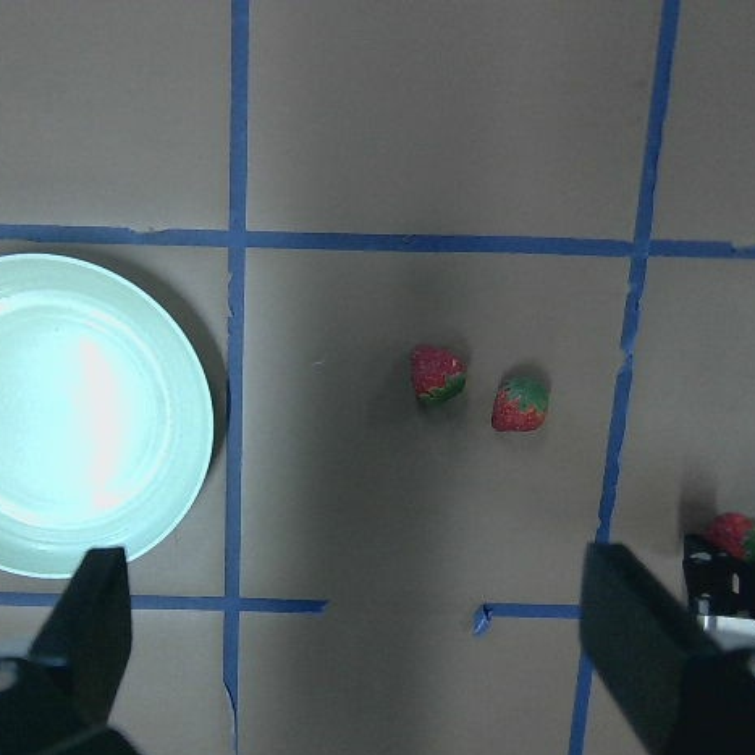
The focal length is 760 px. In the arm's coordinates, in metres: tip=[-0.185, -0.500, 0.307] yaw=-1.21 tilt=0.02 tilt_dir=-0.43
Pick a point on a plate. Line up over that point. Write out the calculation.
Plate: at (47, 419)
Spot straight below the gripper: (321, 354)
Error right in the picture ≈ -0.169 m
Error up in the picture ≈ -0.039 m
Picture right, in the arm's axes = (cos(yaw), sin(yaw)) = (cos(-1.21), sin(-1.21)) = (0.353, -0.936)
Picture up, in the arm's axes = (-sin(yaw), cos(yaw)) = (0.936, 0.353)
Move = error right × picture right + error up × picture up = -0.169 × (0.353, -0.936) + (-0.039) × (0.936, 0.353) = (-0.096, 0.144) m
Goal = tip + move = (-0.185, -0.500) + (-0.096, 0.144) = (-0.281, -0.356) m
Distance to move = √((-0.096)² + 0.144²) = 0.173 m
Lined up before the move (within 0.02 m)? 0.173 ≥ 0.02, so no
